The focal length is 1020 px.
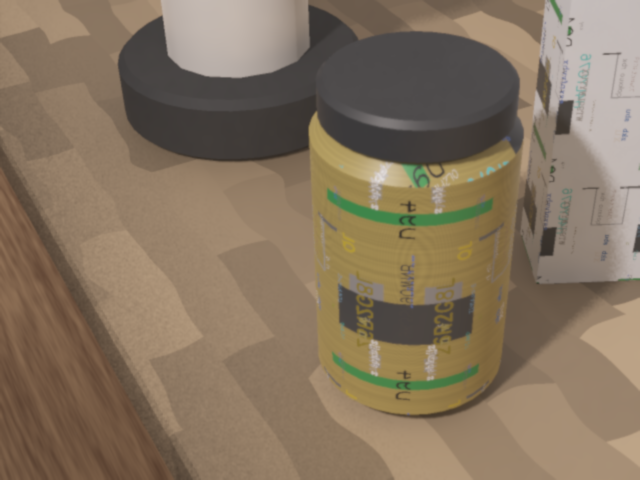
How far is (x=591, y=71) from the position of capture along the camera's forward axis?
36.5 centimetres

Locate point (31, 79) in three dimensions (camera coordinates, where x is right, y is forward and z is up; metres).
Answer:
(-0.167, 0.586, 0.093)

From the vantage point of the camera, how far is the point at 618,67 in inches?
14.33

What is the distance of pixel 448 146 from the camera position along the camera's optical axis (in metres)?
0.30

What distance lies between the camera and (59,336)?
1.36 m

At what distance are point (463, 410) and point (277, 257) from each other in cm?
11.7

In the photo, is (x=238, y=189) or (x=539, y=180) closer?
(x=539, y=180)

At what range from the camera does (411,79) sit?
31.4cm

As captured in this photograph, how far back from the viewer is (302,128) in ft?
1.65

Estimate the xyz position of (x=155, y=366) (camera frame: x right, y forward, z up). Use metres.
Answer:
(-0.063, 0.392, -0.049)

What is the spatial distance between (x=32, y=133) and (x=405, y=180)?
0.30m

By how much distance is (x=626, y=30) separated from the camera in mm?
356

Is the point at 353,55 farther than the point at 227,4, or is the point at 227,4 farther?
the point at 227,4

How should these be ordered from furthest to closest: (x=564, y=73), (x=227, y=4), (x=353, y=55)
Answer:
(x=227, y=4), (x=564, y=73), (x=353, y=55)

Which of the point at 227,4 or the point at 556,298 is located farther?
the point at 227,4

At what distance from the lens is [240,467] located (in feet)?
1.15

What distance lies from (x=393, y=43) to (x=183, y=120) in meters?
0.18

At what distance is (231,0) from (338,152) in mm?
195

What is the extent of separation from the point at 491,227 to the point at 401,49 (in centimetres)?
6.5

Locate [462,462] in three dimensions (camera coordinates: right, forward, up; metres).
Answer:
(0.049, 0.349, -0.076)

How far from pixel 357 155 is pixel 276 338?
11.8 cm

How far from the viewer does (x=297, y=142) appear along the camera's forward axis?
0.51 metres

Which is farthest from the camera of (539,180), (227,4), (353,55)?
(227,4)
